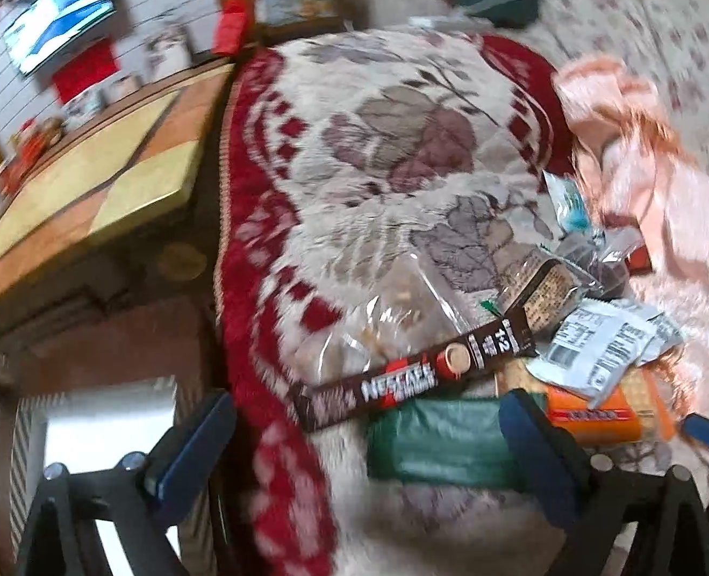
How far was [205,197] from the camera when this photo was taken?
1.448 ft

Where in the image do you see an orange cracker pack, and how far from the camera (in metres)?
[602, 411], 0.138 metres

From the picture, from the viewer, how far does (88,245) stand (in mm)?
361

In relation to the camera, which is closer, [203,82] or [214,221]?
[214,221]

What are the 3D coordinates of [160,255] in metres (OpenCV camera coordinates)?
(-0.300, -0.052, 0.447)

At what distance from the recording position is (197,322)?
0.247 meters

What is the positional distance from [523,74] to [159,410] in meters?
0.566

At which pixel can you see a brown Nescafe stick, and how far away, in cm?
(414, 384), 16.8 cm

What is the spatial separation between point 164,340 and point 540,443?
0.266m

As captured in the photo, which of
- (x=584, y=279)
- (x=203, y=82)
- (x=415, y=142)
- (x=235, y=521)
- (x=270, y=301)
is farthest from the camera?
(x=203, y=82)

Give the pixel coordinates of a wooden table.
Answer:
(91, 179)

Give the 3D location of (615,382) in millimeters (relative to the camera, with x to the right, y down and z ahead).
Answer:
(145, 52, 135)

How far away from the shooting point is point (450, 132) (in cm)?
33.9

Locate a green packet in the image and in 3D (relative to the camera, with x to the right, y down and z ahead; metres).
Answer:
[440, 448], at (0.043, 0.082, 0.150)

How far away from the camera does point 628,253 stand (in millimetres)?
159

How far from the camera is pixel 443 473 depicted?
14.6 cm

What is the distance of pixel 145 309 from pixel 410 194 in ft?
0.944

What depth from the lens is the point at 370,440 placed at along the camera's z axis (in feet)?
0.562

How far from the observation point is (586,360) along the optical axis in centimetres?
14.6

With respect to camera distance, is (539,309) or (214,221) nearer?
(539,309)

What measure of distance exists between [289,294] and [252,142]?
20.5 centimetres
